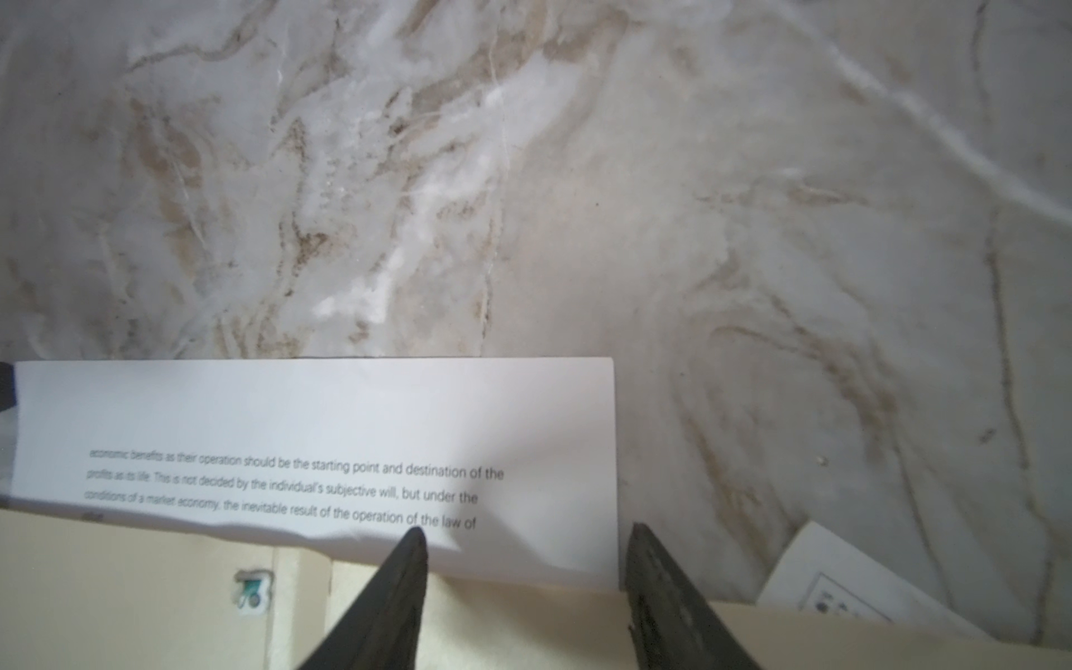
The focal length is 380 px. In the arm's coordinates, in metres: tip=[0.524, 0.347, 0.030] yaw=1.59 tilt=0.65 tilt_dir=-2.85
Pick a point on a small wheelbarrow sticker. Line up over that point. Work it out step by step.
Small wheelbarrow sticker: pixel (254, 582)
Where the gripper would land: (530, 535)
Gap right in the picture ≈ -0.084 m
Gap up in the picture ≈ -0.016 m
Picture right, in the arm's axes = (cos(yaw), sin(yaw)) = (cos(1.59), sin(1.59)) = (-0.019, 1.000)
Picture up, in the arm's axes = (-sin(yaw), cos(yaw)) = (-1.000, -0.019)
Move = gap right × picture right + gap up × picture up = -0.084 × (-0.019, 1.000) + (-0.016) × (-1.000, -0.019) = (0.018, -0.084) m
Goal = tip + move = (0.524, 0.347) + (0.018, -0.084) = (0.542, 0.263) m
Distance to move = √(0.018² + (-0.084)²) = 0.086 m
Already lined up (within 0.02 m)? 0.086 ≥ 0.02, so no
